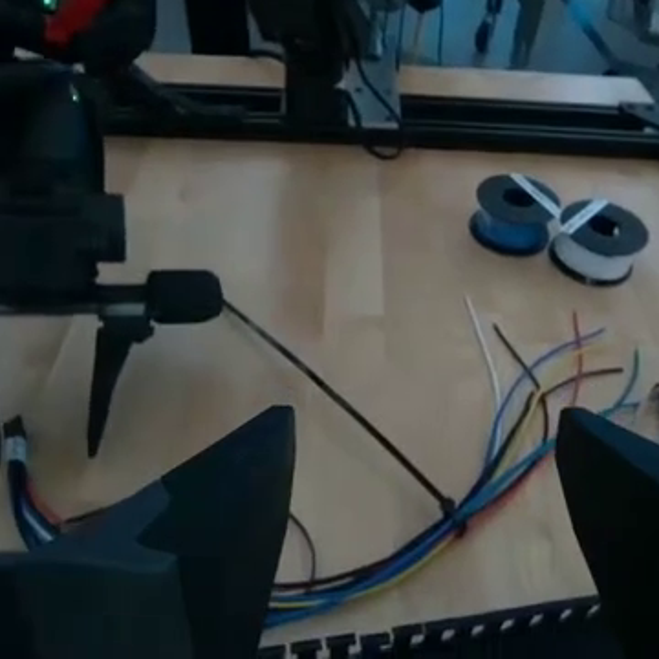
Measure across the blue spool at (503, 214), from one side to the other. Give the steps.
Physical span ~ 5.5 cm
Opposite edges: (478, 209), (548, 223)
Span in pixels = sqrt((548 - 478)**2 + (223 - 209)**2) = 71 px
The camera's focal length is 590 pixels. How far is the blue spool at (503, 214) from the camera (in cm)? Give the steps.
Distance = focal length * physical span / span in pixels = 590 * 5.5 / 71 = 45.7 cm
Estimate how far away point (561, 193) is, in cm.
54.5
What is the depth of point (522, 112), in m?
0.61
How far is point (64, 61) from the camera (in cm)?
28.9
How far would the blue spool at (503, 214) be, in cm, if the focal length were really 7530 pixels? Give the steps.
Distance = focal length * physical span / span in pixels = 7530 * 5.5 / 71 = 583.3 cm
